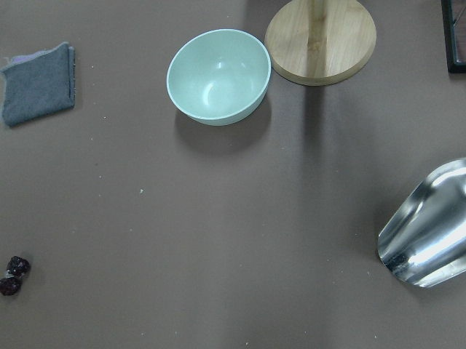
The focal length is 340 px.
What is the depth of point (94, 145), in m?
0.49
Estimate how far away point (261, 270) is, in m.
0.39
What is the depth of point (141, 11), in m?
0.56
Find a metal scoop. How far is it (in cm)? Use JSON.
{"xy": [429, 233], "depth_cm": 34.2}
